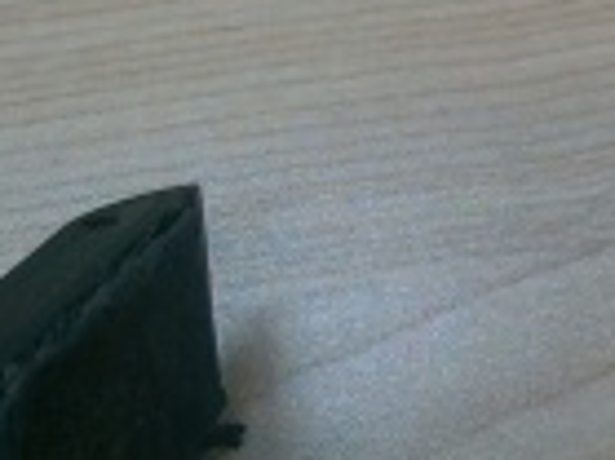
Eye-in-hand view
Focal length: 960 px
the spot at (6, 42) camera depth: 131 mm.
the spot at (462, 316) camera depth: 104 mm.
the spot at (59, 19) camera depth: 131 mm.
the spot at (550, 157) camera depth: 110 mm.
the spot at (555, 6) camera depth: 119 mm.
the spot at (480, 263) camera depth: 106 mm.
